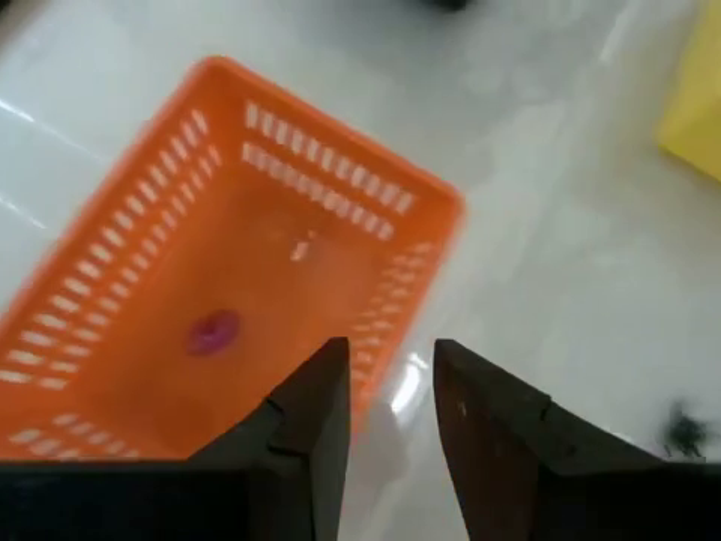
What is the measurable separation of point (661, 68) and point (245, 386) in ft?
0.973

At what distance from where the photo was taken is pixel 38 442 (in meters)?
0.153

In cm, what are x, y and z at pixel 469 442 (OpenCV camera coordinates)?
(1.9, 2.9, 8.3)

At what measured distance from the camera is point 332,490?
7.7cm

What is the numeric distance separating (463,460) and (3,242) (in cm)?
21.2

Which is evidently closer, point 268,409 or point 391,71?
point 268,409

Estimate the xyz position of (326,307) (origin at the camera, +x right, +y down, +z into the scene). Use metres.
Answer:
(-0.015, 0.016, 0.218)

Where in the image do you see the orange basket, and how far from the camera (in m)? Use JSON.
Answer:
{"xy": [92, 323], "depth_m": 0.176}

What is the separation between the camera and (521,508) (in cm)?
6.5

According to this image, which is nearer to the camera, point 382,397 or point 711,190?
point 382,397

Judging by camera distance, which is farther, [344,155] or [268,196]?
[268,196]

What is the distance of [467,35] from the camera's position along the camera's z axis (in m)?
0.273

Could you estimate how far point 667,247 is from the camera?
0.859ft

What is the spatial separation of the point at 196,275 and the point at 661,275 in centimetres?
23.4

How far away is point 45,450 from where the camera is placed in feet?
0.500

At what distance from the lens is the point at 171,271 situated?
8.23 inches

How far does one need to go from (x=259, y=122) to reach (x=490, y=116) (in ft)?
0.442

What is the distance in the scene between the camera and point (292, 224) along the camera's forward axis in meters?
0.225
